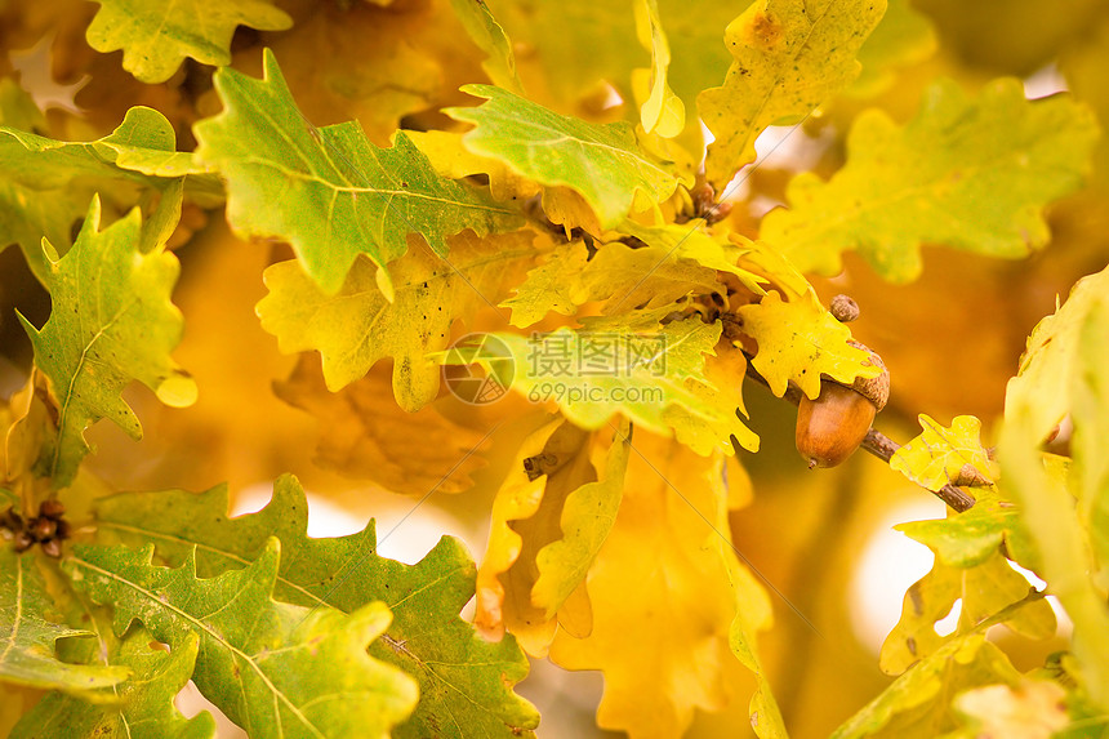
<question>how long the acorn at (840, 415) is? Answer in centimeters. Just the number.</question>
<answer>2.5</answer>
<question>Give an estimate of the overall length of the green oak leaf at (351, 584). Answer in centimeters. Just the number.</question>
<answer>9.6</answer>
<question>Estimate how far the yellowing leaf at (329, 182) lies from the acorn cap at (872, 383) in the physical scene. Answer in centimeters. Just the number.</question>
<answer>11.6</answer>
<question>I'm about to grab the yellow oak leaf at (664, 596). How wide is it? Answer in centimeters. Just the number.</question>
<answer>4.3</answer>
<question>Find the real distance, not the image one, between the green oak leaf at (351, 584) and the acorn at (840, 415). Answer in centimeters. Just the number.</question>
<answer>10.6</answer>
